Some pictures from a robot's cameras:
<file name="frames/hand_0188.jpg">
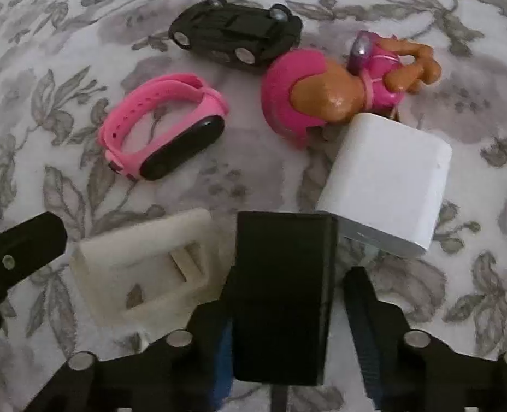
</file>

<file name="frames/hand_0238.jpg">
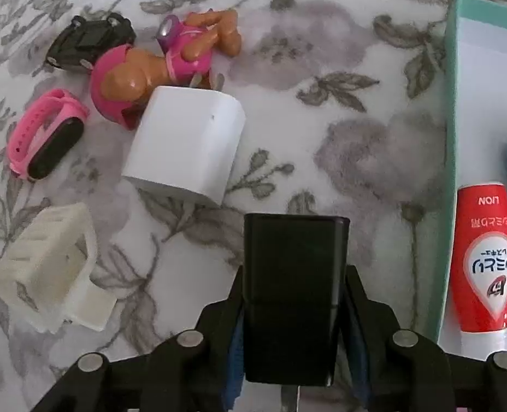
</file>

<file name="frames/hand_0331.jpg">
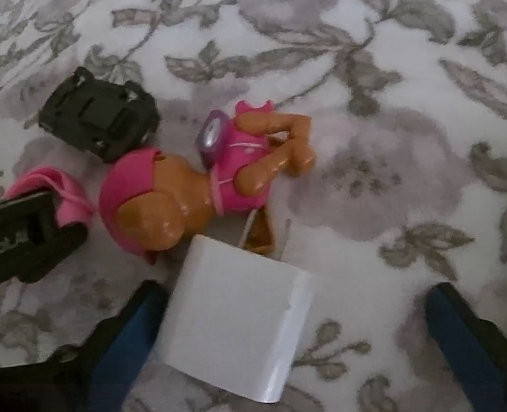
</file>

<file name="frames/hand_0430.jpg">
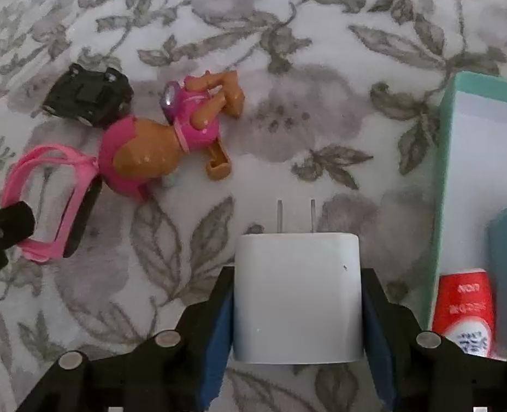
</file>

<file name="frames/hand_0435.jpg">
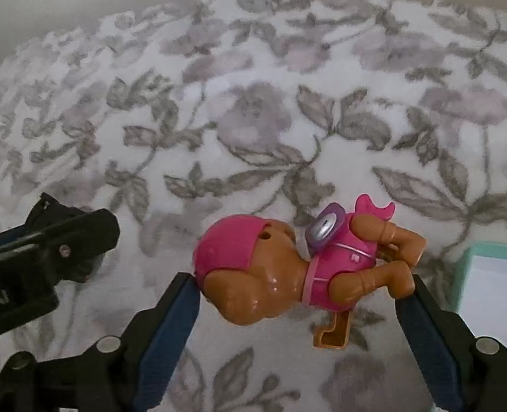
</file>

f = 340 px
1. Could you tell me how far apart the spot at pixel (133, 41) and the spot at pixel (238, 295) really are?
Just about 38.2 centimeters.
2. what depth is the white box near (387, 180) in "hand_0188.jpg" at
Close to 10.9 centimeters.
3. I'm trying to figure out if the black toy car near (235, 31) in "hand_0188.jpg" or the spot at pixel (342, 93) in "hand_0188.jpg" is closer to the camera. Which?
The spot at pixel (342, 93) in "hand_0188.jpg" is closest.
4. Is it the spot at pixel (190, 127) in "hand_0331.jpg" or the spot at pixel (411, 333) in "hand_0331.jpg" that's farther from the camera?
I think the spot at pixel (190, 127) in "hand_0331.jpg".
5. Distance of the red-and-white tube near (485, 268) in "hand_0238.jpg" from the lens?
About 9.2 centimeters from the camera.
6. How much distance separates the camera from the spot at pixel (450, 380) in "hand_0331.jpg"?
Roughly 9.6 centimeters from the viewpoint.
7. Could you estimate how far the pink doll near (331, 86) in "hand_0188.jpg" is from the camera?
Roughly 11.3 centimeters from the viewpoint.
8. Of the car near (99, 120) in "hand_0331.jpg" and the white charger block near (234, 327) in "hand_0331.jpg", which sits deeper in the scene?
The car lies farther out.
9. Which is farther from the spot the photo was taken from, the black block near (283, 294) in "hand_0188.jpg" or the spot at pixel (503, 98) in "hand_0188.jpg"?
Probably the spot at pixel (503, 98) in "hand_0188.jpg".
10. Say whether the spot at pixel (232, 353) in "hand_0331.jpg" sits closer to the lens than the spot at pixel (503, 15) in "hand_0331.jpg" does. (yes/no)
Yes
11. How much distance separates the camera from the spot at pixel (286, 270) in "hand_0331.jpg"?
The spot at pixel (286, 270) in "hand_0331.jpg" sits about 9.6 centimeters away.
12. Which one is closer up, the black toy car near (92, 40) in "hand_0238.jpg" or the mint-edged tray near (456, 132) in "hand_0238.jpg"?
Going with the mint-edged tray.
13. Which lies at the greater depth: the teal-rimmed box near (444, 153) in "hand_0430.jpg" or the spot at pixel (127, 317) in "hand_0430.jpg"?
It would be the spot at pixel (127, 317) in "hand_0430.jpg".
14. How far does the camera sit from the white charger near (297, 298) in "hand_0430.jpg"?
It's roughly 9.7 centimeters from the lens.
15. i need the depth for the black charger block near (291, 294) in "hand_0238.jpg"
9.0 centimeters, roughly.
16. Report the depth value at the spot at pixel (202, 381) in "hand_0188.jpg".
It's roughly 6.9 centimeters from the lens.
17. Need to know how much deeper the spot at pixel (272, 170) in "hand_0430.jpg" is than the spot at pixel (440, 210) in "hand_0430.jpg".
Roughly 5.0 centimeters farther from the camera.
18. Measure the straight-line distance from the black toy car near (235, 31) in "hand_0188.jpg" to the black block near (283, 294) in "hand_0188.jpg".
Roughly 12.2 centimeters in a straight line.
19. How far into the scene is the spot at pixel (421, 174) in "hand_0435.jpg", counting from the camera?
It's roughly 18.1 centimeters from the lens.
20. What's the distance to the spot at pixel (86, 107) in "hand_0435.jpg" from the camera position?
Roughly 32.2 centimeters from the viewpoint.
